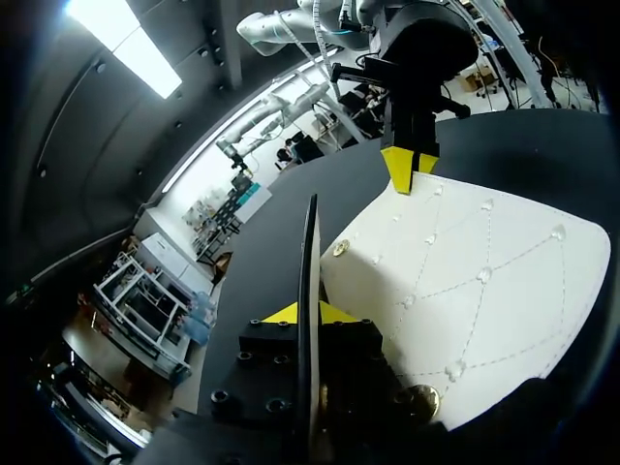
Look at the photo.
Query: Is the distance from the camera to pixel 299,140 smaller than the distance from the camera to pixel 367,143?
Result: no
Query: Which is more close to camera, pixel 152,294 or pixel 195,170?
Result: pixel 152,294
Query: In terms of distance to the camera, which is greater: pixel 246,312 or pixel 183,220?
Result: pixel 183,220
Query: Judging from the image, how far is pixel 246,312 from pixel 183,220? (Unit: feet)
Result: 20.3 ft
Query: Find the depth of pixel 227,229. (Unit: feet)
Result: 17.6 ft
